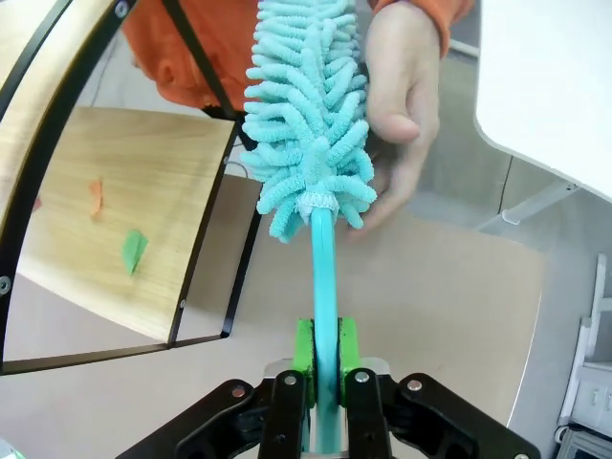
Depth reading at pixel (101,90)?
Roughly 1626 millimeters.
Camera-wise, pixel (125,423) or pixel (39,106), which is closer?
Pixel (39,106).
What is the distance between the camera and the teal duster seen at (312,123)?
Roughly 141 millimeters.
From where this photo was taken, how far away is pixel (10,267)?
Roughly 101 millimeters.
